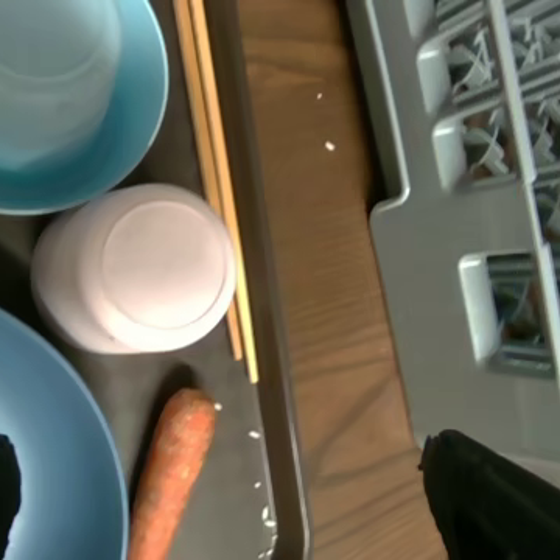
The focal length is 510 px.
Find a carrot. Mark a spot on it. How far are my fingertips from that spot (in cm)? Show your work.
Where the fingertips would meet: pixel (213, 459), depth ≈ 9.5 cm
Carrot: pixel (185, 430), depth ≈ 23.3 cm
Ahead = object depth - fingertip depth = 23.3 - 9.5 = 13.8 cm
Right of the fingertips ≈ -1.4 cm
Down from the fingertips ≈ 3.5 cm
Total distance = √(ahead² + right² + down²) = √(13.8² + (-1.4)² + 3.5²) = 14.3 cm
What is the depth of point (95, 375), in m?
0.24
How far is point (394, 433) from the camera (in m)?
0.32
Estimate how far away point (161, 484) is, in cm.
23.1
